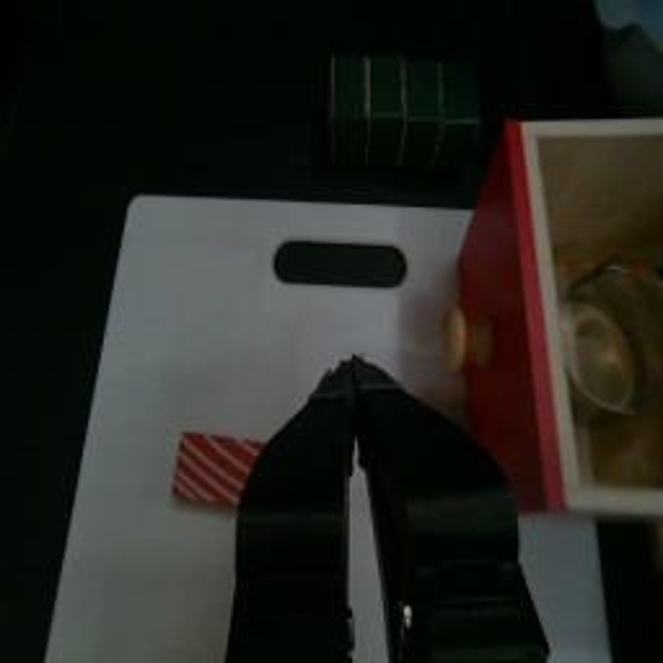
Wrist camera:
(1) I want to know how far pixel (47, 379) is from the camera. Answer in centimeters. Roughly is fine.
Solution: Roughly 25cm.
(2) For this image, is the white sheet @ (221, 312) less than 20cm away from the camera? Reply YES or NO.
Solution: NO
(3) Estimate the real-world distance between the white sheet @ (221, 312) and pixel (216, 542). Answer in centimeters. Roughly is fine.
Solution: That's roughly 11cm.
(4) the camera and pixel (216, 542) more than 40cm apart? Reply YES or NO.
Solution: NO
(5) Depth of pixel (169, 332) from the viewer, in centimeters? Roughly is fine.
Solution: I'd estimate 26cm.
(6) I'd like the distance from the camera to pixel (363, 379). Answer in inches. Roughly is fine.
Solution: Somewhere near 5in.
